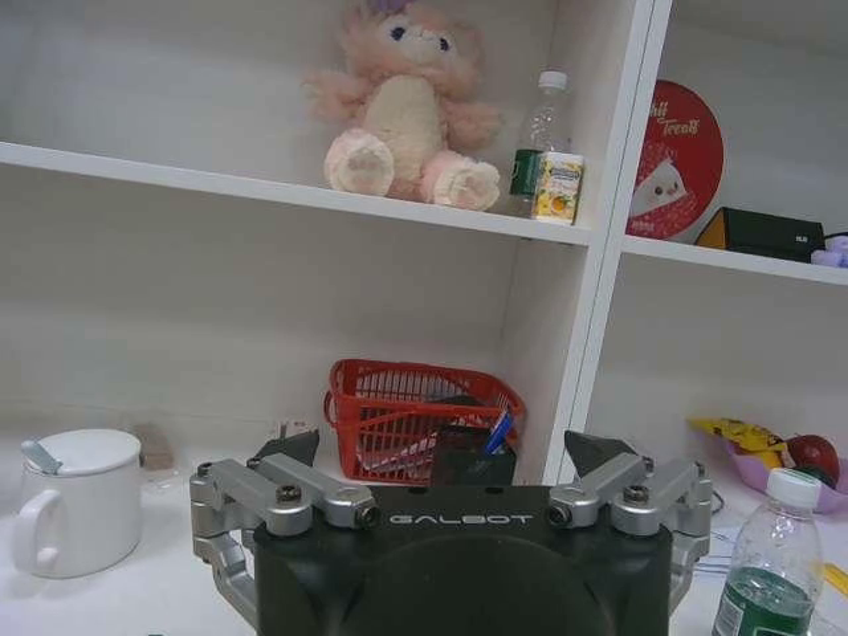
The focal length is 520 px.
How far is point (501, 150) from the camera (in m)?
0.758
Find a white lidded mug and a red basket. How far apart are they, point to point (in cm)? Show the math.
White lidded mug: at (74, 497), depth ≈ 41.5 cm
Red basket: at (422, 418), depth ≈ 63.1 cm
Gap across the image ≈ 28.4 cm
Depth gap = 63.1 − 41.5 = 21.6 cm
Total distance = √(gap across the image² + depth gap²) = √(28.4² + 21.6²) = 35.7 cm
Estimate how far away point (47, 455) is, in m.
0.402
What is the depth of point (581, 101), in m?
0.619
